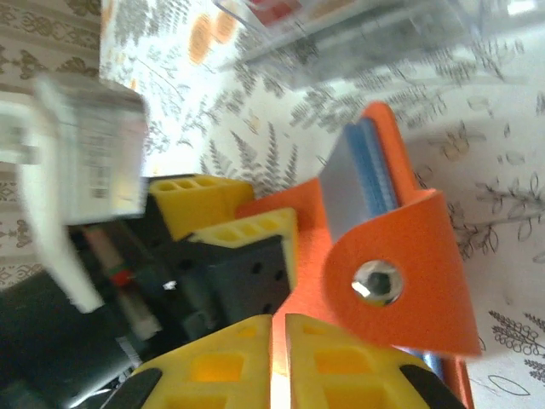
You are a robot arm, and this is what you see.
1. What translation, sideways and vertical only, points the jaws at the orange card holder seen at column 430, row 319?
In the plane perpendicular to the gripper's axis, the tool must move to align with the orange card holder seen at column 430, row 319 by 3.3 cm to the right and 1.7 cm up.
